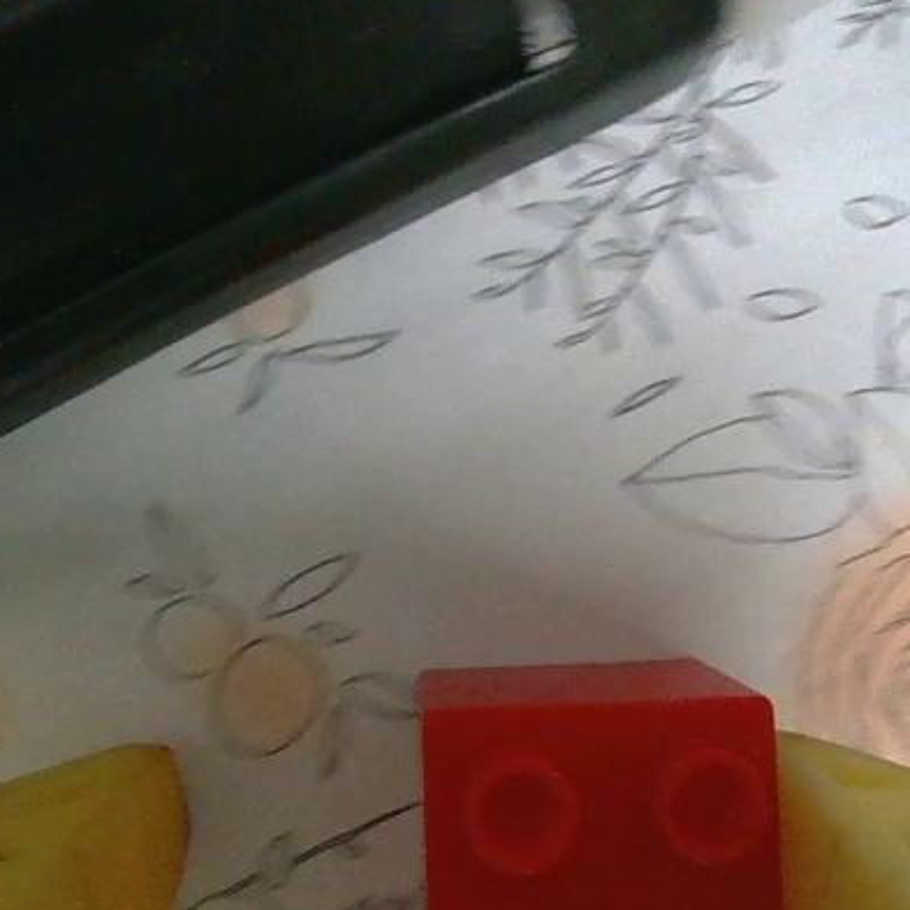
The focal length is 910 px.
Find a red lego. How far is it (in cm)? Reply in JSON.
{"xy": [596, 837], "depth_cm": 7.7}
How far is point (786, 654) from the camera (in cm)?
9.9
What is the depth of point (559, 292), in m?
0.100
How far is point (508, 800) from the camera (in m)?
0.077
